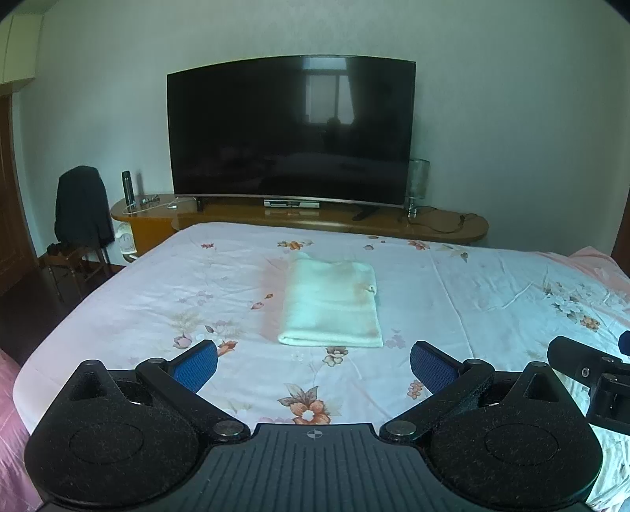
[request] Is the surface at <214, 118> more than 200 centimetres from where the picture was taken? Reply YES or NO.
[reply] NO
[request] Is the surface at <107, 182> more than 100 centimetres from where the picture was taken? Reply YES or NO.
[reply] YES
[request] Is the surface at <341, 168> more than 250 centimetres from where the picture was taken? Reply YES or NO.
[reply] NO
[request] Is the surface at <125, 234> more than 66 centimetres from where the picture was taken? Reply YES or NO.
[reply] YES
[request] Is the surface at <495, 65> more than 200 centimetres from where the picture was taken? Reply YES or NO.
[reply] NO
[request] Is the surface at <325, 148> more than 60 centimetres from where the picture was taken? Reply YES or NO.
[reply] YES
